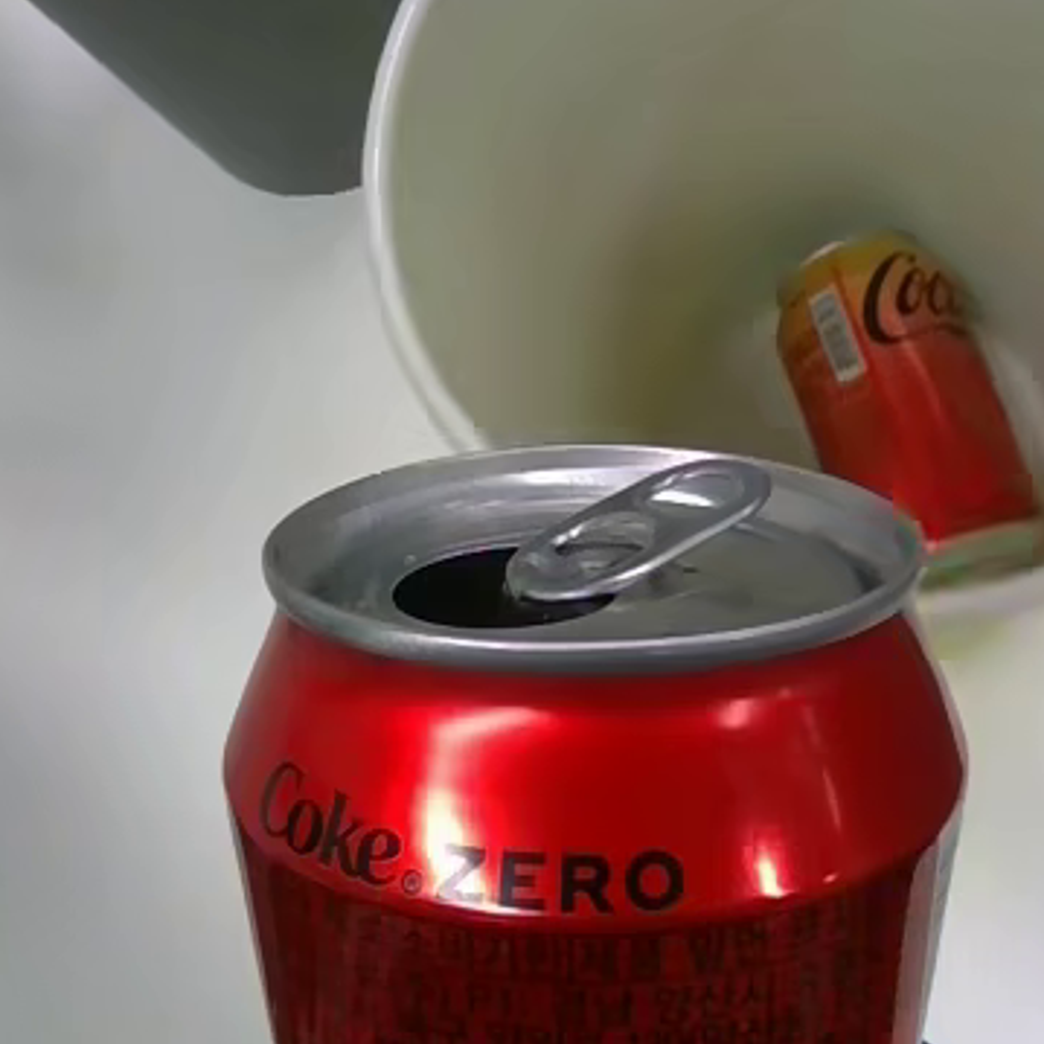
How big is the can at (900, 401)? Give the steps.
Real size: about 12.0 cm
Endpoints: (842, 243), (962, 567)
Apparent size = sqrt((962 - 842)^2 + (567 - 243)^2) = 346 px
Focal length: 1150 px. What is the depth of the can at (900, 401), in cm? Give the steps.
Distance = focal length * real size / apparent size = 1150 * 12.0 / 346 = 39.9 cm
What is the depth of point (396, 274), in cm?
24.0
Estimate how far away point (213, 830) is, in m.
0.48
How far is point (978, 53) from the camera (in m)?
0.31
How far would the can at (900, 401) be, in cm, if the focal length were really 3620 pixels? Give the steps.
Distance = focal length * real size / apparent size = 3620 * 12.0 / 346 = 125.5 cm
